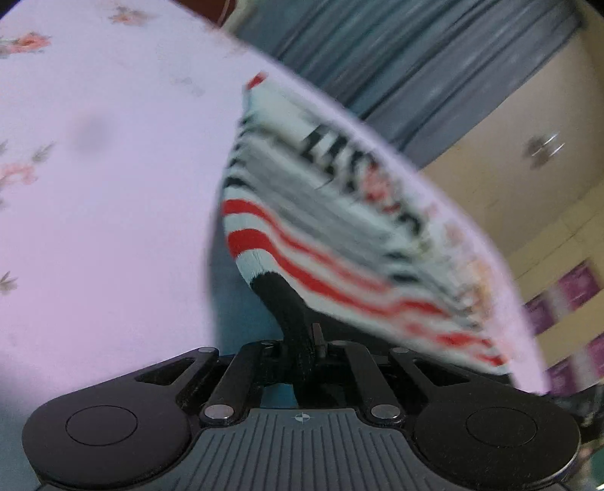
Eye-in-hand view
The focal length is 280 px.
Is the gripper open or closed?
Closed, or nearly closed
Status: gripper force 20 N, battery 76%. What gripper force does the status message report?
The reported gripper force is 20 N.
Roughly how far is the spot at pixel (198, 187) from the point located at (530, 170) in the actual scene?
288 cm
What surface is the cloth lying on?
A pale pink floral sheet
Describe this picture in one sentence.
A black gripper is at the edge of a striped cloth in red, white, black and grey, which lies on a pale pink floral sheet with a grey curtain behind.
